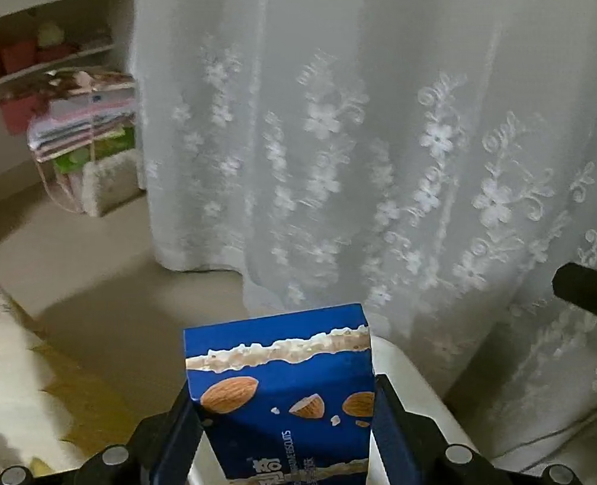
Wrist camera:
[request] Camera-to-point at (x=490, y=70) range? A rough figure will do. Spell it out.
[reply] ten inches
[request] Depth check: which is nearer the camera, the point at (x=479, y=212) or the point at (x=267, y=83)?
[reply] the point at (x=479, y=212)
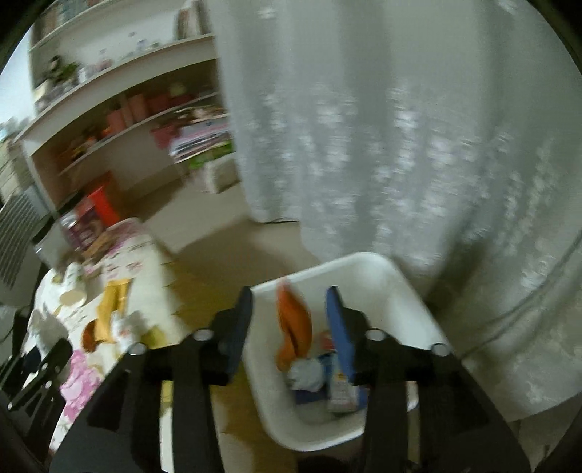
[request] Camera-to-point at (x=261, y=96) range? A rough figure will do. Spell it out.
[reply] nineteen inches
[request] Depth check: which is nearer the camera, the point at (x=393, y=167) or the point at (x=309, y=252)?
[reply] the point at (x=393, y=167)
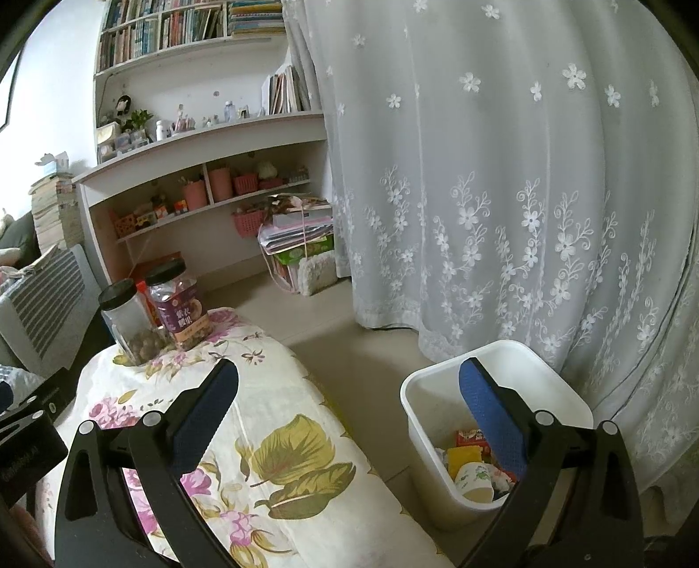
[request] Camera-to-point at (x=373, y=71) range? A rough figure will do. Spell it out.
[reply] twenty inches
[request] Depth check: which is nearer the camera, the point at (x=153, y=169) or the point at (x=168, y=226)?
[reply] the point at (x=153, y=169)
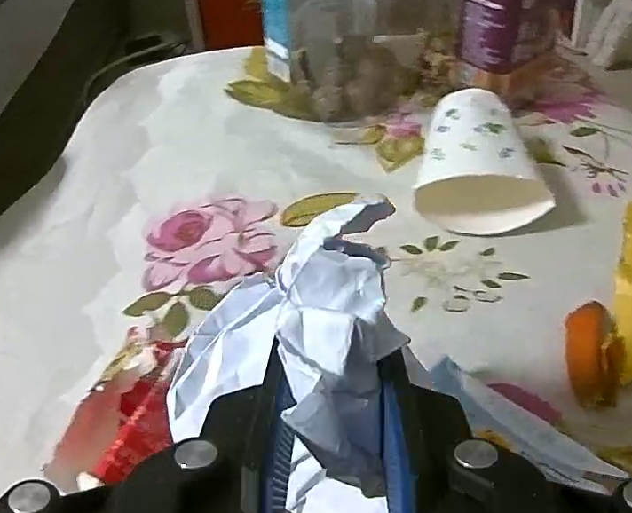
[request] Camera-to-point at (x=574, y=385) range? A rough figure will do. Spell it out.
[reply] ten inches
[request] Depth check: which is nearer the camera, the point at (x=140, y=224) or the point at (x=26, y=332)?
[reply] the point at (x=26, y=332)
